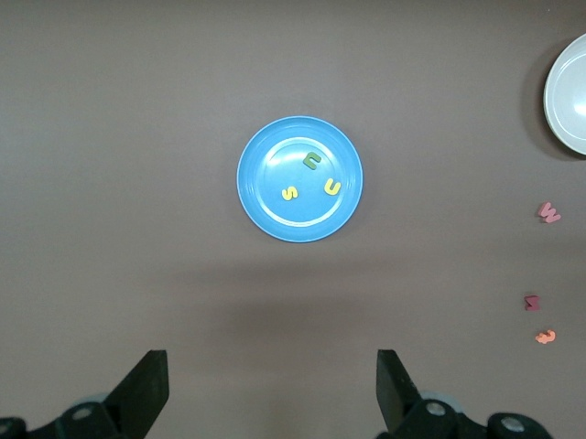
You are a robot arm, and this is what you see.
In the real world, how wide is the blue plate, in inches? -> 7.7 inches.
